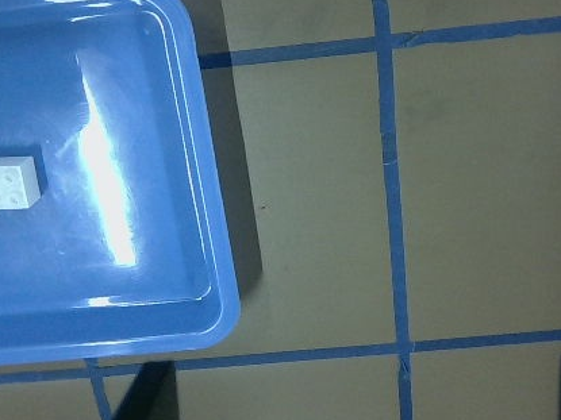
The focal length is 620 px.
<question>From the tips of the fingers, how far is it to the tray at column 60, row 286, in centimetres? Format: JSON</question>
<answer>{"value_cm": 37.8}</answer>
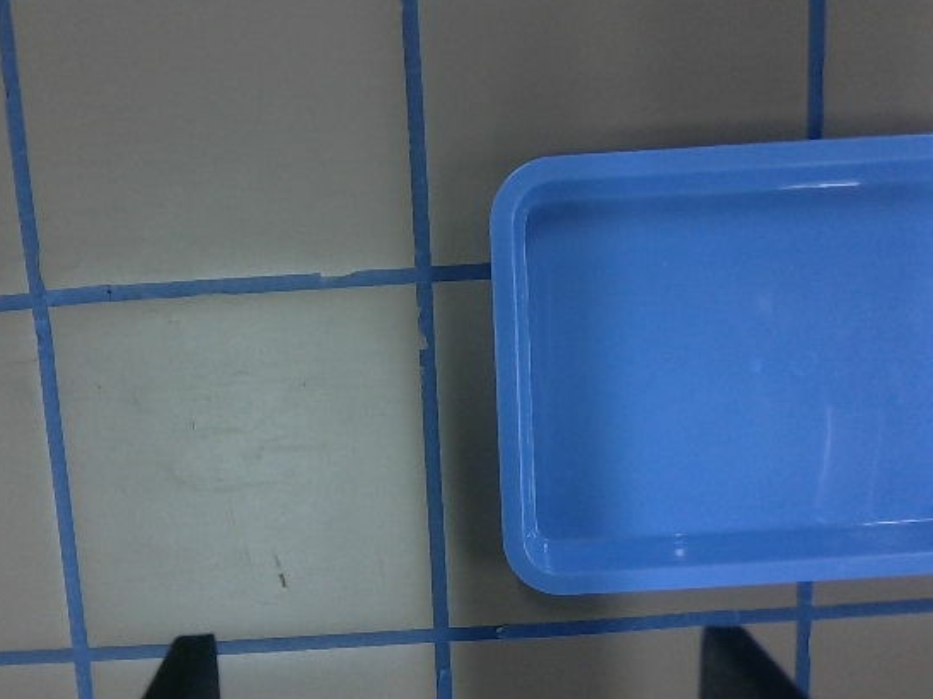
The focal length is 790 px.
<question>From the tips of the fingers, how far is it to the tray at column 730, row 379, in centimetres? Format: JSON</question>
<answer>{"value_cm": 39.6}</answer>
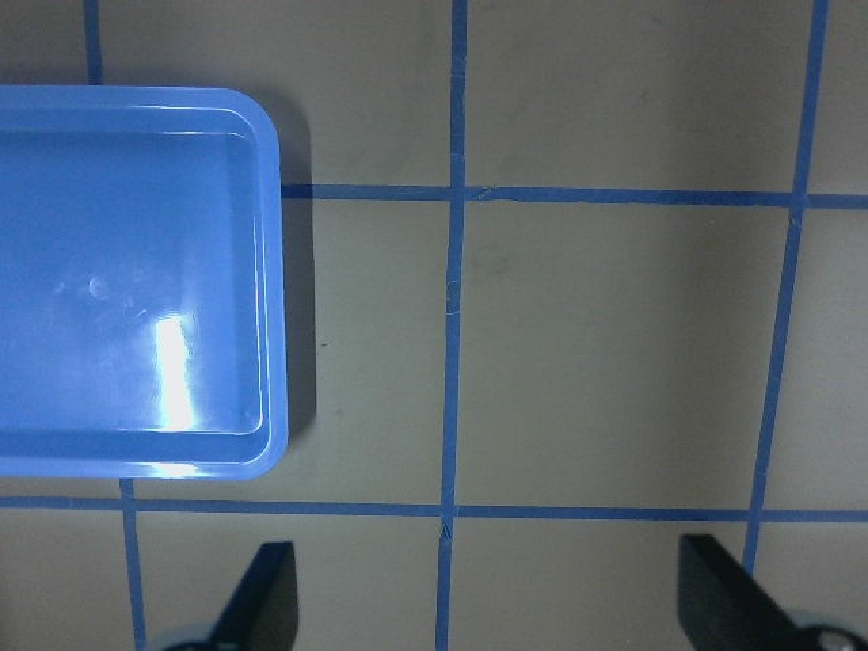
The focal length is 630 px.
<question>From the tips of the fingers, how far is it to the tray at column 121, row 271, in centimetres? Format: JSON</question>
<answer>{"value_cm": 38.4}</answer>
